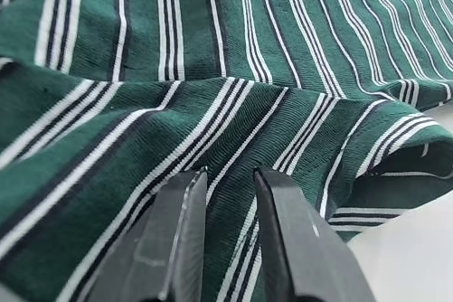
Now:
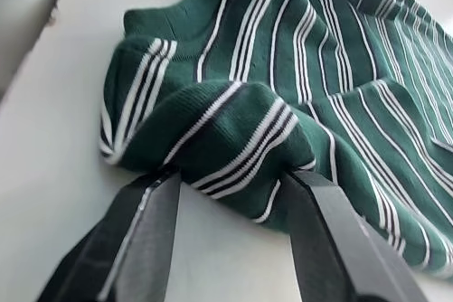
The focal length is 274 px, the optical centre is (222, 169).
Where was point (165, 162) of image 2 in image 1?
moved
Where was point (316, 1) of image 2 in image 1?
out of view
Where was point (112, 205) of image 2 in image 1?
on the gripper
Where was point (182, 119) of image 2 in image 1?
moved
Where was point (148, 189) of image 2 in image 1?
on the gripper
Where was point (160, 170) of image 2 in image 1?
on the gripper
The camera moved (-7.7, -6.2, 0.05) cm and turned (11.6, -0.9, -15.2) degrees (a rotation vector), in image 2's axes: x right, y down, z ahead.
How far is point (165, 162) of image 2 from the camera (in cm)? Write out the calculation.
Match in image 1: it moved, so can't triangulate
Depth ≈ 9.4 cm
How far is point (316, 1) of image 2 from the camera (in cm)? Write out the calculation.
Match in image 1: out of view, so can't triangulate
Depth ≈ 20.1 cm
